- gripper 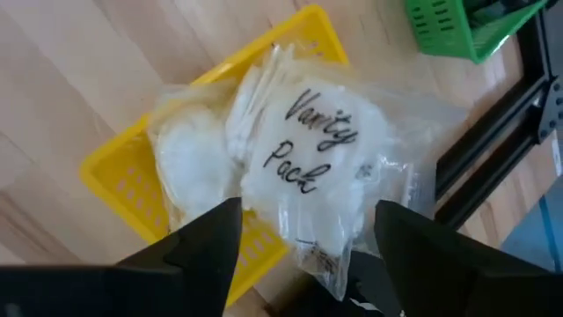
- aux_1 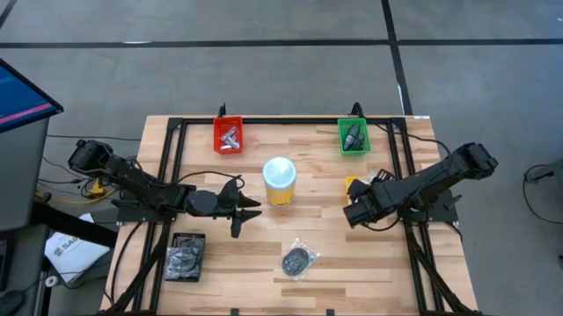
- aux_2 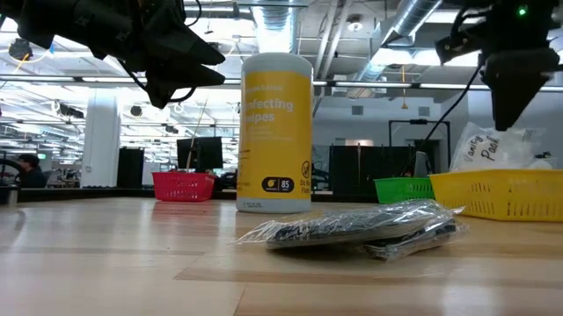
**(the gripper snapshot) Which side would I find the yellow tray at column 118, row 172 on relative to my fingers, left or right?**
left

